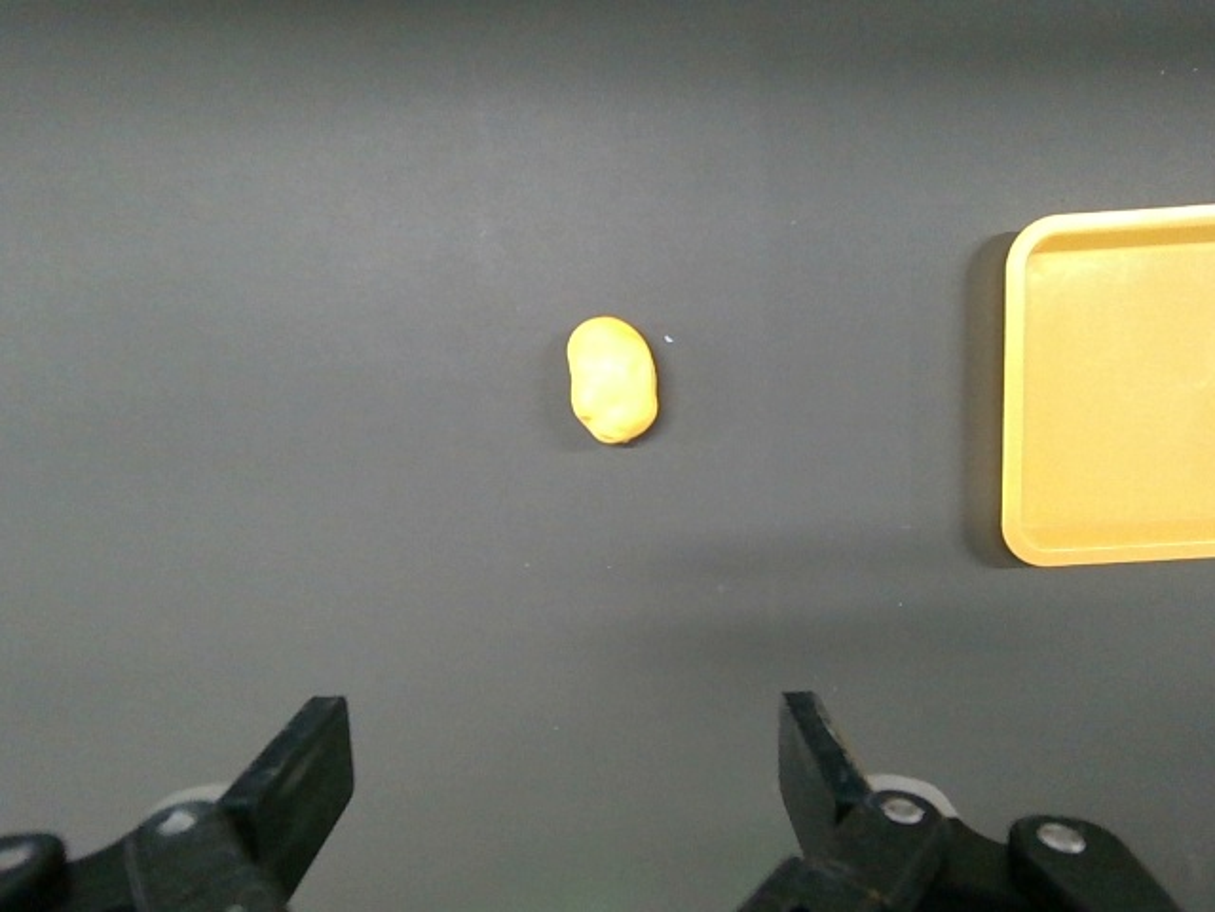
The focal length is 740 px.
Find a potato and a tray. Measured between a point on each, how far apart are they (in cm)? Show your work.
Potato: at (616, 380), depth ≈ 53.2 cm
Tray: at (1035, 380), depth ≈ 57.2 cm
Gap across the image ≈ 32.9 cm
Depth gap = 57.2 - 53.2 = 4.0 cm
Straight-line distance = √(gap across the image² + depth gap²) = √(32.9² + 4.0²) = 33.1 cm
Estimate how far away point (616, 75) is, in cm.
54.9
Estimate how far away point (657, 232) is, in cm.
56.7
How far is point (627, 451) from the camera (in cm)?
59.3
